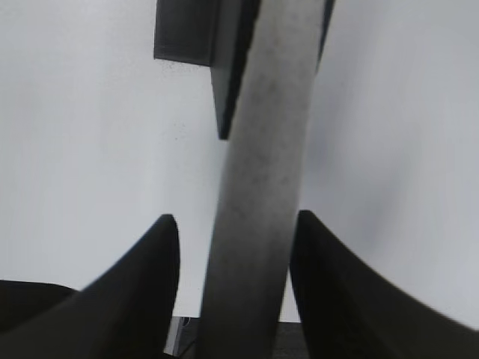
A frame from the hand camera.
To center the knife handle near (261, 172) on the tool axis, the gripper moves 5 millimetres to the right and 39 millimetres up.
